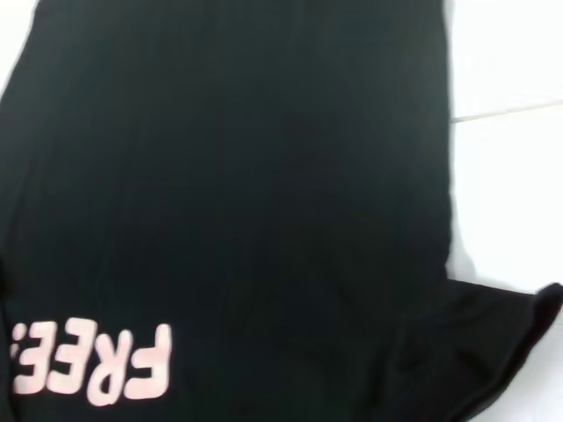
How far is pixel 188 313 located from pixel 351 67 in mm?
217

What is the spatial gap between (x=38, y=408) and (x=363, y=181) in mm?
285

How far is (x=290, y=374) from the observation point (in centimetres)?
30.9

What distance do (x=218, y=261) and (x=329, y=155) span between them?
108 mm

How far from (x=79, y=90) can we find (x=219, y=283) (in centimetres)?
33.8

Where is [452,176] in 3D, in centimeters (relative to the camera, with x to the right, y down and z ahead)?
(10.0, -2.2, 32.2)

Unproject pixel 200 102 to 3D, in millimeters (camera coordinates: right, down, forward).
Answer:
(-77, -97, 473)

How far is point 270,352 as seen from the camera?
0.322 m

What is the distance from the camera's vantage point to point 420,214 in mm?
319

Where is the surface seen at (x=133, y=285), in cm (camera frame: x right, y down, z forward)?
(-11.6, 5.5, 40.5)

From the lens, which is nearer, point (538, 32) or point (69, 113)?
point (538, 32)

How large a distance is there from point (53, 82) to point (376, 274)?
19.12 inches

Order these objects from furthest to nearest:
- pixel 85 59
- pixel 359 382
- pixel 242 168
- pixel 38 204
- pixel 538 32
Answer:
pixel 85 59
pixel 38 204
pixel 242 168
pixel 538 32
pixel 359 382

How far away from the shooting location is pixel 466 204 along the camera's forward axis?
0.308m

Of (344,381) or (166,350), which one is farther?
(166,350)

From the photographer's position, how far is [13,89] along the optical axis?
66.1cm

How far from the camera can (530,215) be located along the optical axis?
11.34 inches

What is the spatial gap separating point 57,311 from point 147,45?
29.0cm

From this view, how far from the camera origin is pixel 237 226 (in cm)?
38.2

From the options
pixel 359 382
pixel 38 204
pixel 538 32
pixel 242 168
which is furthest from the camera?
pixel 38 204

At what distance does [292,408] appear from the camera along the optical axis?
0.299m

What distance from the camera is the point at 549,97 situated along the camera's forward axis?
0.318 metres
